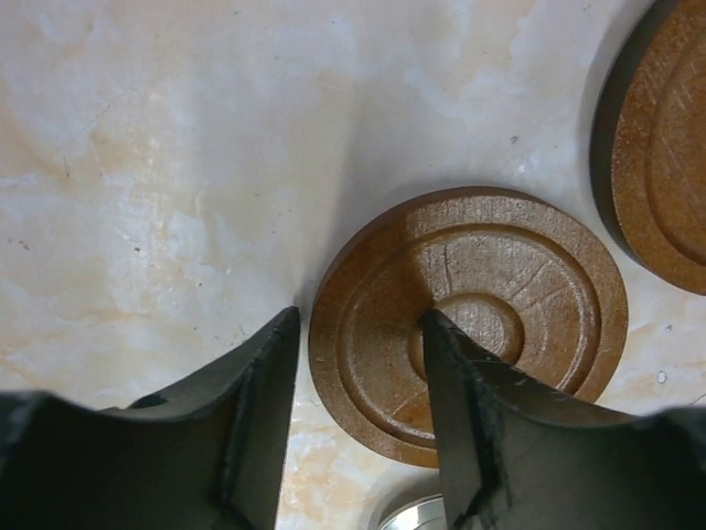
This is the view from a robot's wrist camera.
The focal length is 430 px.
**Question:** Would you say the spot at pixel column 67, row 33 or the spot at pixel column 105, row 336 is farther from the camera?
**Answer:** spot at pixel column 105, row 336

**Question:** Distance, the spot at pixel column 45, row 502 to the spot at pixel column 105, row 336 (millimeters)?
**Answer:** 134

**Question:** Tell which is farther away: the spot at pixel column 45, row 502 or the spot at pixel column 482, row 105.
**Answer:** spot at pixel column 482, row 105

